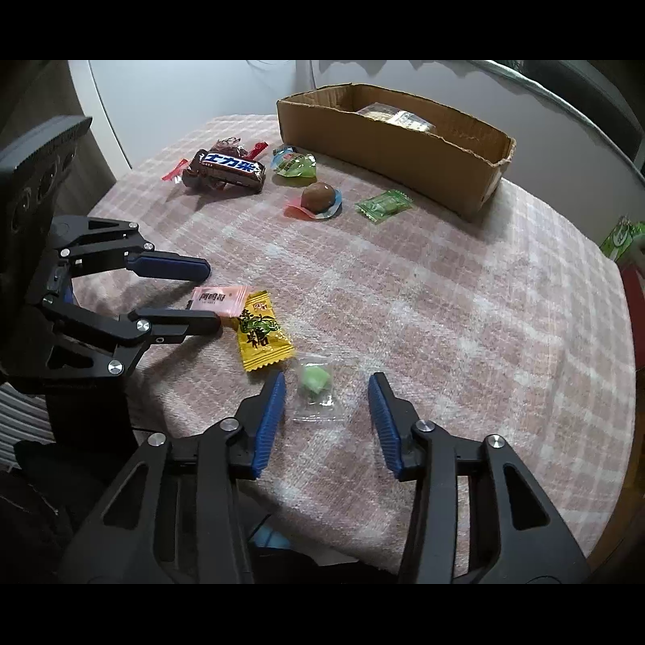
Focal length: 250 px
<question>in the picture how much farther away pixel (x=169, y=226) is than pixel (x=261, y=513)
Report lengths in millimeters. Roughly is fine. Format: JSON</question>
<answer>{"answer_mm": 104}</answer>
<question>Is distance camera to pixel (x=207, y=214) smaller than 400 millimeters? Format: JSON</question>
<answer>{"answer": true}</answer>
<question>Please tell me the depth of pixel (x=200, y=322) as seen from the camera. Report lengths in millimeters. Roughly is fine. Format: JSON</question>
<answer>{"answer_mm": 130}</answer>
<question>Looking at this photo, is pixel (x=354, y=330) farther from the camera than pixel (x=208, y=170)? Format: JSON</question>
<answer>{"answer": false}</answer>
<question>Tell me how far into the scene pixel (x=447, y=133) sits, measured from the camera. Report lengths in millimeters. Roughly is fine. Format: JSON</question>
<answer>{"answer_mm": 243}</answer>
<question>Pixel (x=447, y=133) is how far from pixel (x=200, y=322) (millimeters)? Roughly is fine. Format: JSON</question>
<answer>{"answer_mm": 368}</answer>
